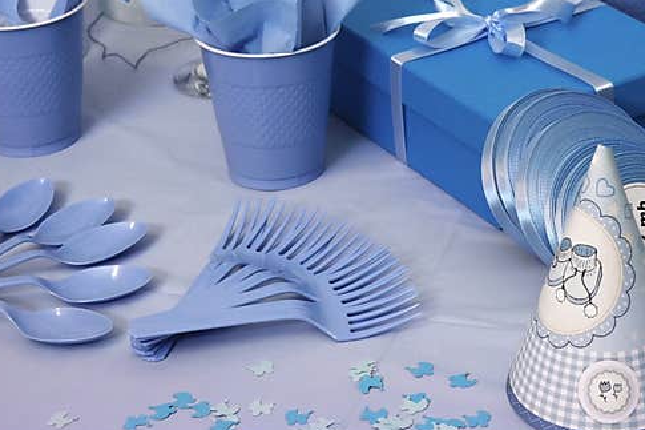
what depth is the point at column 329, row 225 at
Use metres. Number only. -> 1.48
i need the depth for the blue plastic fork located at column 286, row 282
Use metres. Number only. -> 1.41
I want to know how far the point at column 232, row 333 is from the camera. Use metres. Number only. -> 1.38
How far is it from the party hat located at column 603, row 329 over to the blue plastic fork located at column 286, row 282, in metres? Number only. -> 0.23
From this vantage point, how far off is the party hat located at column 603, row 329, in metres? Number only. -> 1.26
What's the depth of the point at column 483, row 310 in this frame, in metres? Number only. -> 1.40
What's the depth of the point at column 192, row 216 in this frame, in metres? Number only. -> 1.51
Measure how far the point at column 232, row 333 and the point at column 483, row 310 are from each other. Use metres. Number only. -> 0.15
